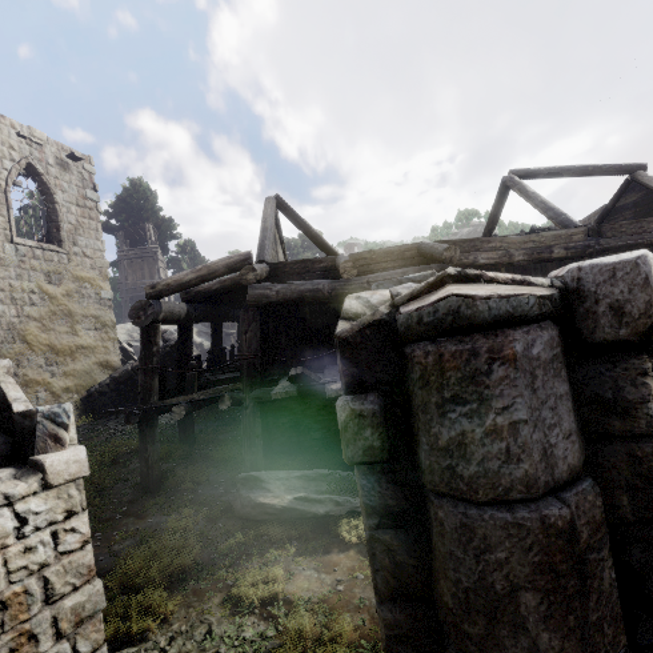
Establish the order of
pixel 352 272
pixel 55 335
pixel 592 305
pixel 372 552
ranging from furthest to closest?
pixel 55 335
pixel 352 272
pixel 372 552
pixel 592 305

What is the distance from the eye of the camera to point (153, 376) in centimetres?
963

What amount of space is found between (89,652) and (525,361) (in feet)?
16.2

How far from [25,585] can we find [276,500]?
4.53 meters

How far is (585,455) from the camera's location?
1611 millimetres

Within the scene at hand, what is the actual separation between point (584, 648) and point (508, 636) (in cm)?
24

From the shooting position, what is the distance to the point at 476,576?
1530 millimetres

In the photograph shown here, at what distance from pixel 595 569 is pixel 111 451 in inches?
488

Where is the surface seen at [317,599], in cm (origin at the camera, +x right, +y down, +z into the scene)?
(-11, 388, 601)

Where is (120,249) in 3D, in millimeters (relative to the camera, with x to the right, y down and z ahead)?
(-17764, -6613, 37948)

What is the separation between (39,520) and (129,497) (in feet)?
19.9

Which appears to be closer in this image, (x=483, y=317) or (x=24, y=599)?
(x=483, y=317)

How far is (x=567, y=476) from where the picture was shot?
4.91 feet

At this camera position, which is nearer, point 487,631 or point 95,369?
point 487,631

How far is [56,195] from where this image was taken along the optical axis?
16501 millimetres

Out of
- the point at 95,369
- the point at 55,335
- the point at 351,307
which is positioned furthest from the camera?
the point at 95,369

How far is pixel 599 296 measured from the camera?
1590 mm

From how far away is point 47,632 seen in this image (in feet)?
12.5

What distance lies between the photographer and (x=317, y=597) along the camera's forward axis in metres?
6.00

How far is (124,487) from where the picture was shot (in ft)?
32.7

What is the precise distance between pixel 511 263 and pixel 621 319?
10.9 meters

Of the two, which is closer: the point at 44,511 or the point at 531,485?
the point at 531,485

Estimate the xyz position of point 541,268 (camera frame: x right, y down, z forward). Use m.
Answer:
(5.98, -1.60, 11.59)
